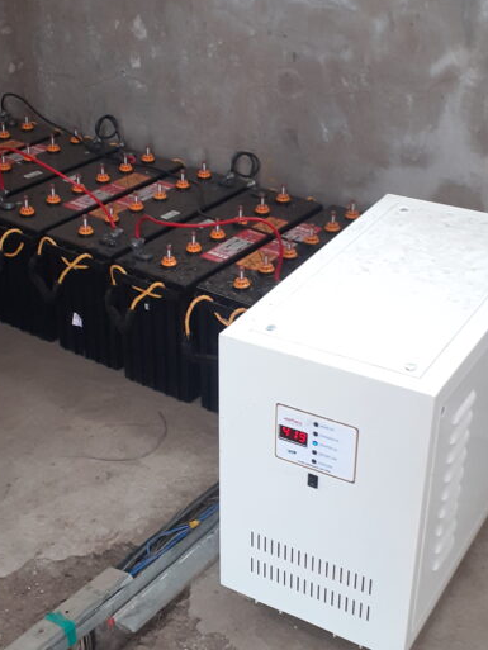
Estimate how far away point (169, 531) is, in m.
1.629
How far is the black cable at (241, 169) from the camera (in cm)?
221.8
